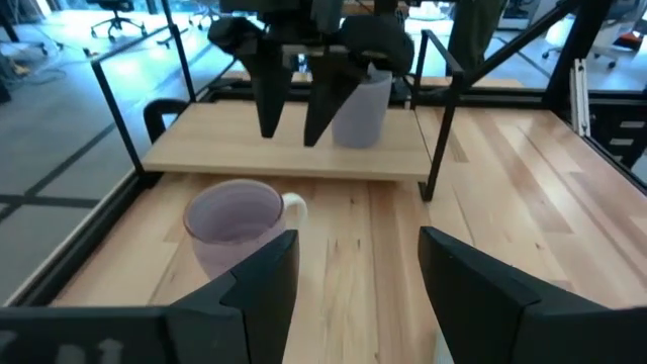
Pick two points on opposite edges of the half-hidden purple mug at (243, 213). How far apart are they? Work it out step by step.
Actual size ≈ 8.5 cm
Edges: (193, 245), (277, 192)
Apparent size = √((277 - 193)² + (245 - 192)²) = 99 px
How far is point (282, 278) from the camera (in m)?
0.082
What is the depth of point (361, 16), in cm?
22.9
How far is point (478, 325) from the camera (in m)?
0.071
